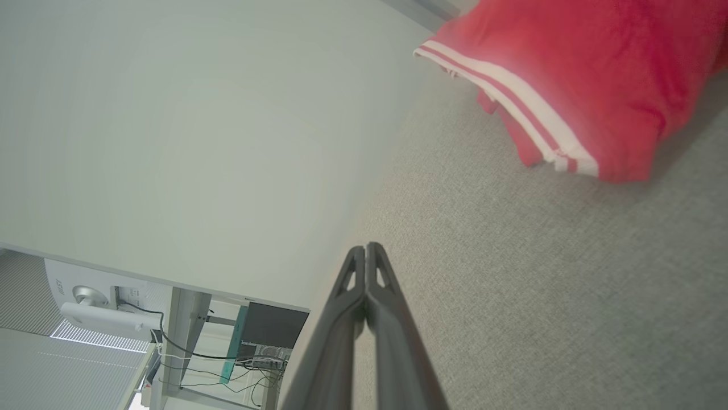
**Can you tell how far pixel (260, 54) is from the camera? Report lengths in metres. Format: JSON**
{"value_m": 0.610}

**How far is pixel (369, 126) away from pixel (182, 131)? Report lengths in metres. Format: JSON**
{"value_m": 0.458}

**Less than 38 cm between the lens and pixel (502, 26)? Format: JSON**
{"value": true}

